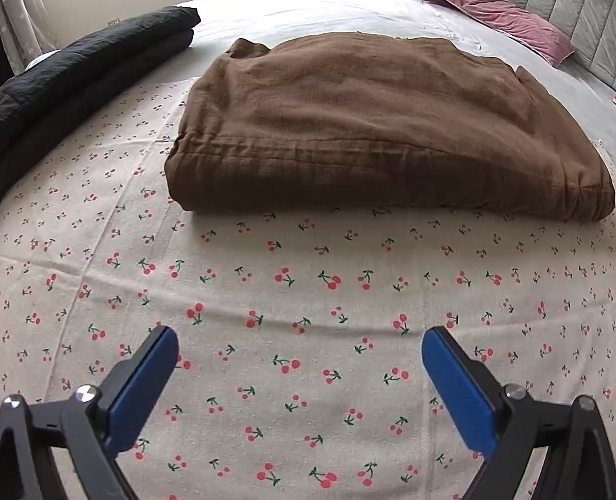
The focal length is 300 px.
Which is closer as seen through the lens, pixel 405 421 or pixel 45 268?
pixel 405 421

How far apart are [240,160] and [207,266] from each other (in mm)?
93

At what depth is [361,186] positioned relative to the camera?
248 millimetres

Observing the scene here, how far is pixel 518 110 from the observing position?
1.077ft

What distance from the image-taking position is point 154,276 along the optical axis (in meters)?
0.23

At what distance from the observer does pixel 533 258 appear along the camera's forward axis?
0.25 meters

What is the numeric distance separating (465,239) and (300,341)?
18.1 cm

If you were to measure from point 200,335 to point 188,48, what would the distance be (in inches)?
24.52

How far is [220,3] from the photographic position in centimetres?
77.9

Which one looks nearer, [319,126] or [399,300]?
[399,300]

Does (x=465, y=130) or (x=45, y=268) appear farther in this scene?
(x=465, y=130)

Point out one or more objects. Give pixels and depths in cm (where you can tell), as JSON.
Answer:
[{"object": "folded black garment", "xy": [56, 100]}, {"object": "grey bedspread", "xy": [335, 7], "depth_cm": 70.5}, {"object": "cherry-print sheet", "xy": [291, 320], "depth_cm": 21.9}]

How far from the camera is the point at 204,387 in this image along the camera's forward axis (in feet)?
0.62

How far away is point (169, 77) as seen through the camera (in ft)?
1.44

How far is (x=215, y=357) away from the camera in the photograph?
0.657ft

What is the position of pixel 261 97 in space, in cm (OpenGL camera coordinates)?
(-4.9, 16.4, -29.2)

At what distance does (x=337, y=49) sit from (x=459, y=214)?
0.26m

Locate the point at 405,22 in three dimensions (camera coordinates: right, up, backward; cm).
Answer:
(29.0, 66.2, -66.3)
